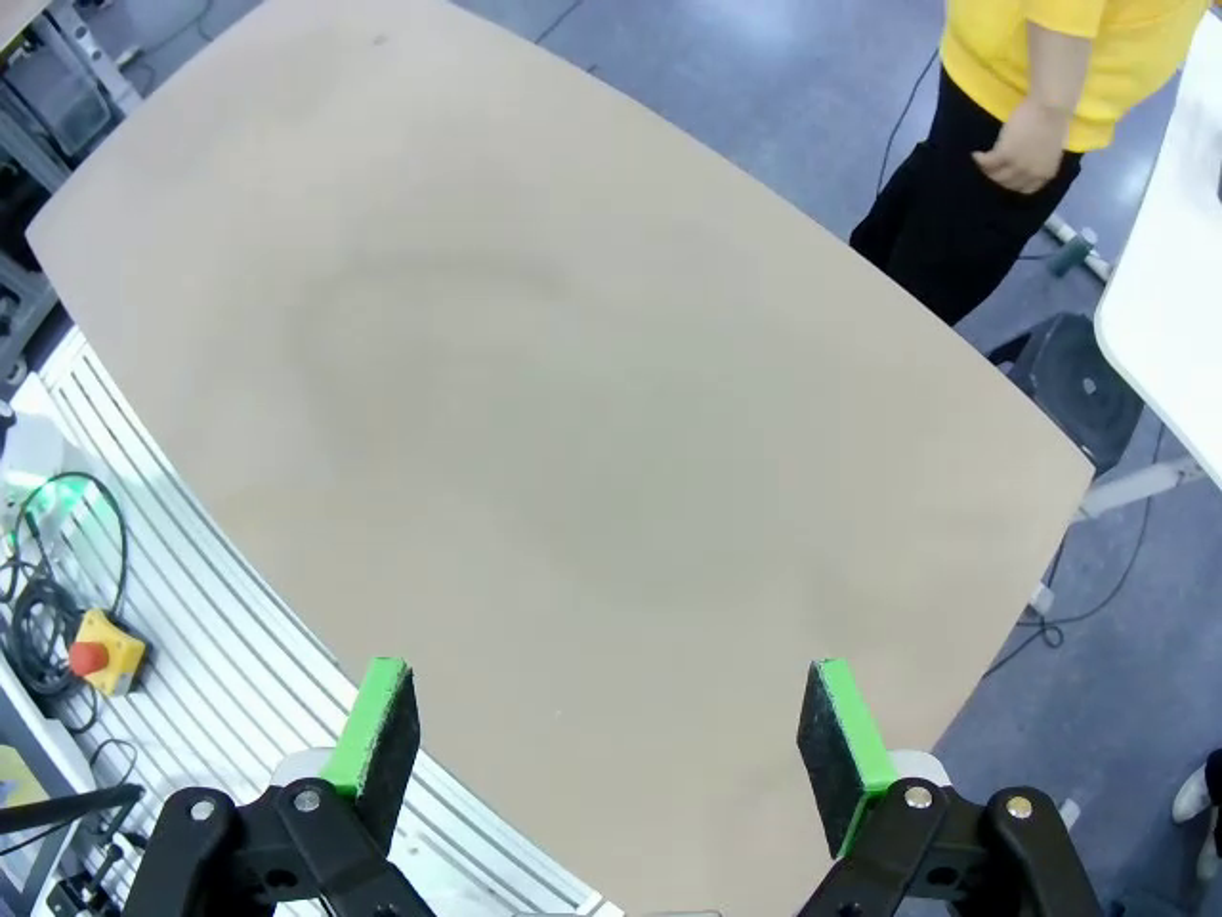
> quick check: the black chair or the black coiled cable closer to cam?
The black coiled cable, I think.
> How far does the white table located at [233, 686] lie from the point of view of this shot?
That's 0.660 meters.
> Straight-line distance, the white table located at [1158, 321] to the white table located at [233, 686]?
Just about 1.147 meters.
